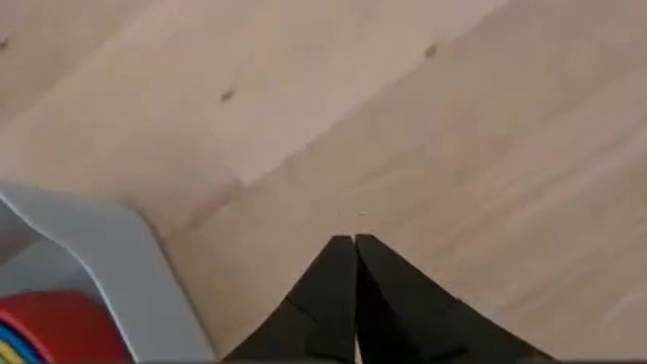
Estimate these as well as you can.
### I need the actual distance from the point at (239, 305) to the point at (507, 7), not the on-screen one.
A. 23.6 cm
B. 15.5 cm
B. 15.5 cm

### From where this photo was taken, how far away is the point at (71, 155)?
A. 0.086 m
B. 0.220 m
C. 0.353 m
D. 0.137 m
B. 0.220 m

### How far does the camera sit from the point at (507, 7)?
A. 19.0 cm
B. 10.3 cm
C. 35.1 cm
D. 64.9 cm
A. 19.0 cm

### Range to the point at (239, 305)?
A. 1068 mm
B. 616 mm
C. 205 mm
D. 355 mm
C. 205 mm

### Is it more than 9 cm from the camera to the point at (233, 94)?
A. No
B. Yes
B. Yes

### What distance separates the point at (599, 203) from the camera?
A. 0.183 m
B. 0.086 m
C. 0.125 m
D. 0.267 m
A. 0.183 m

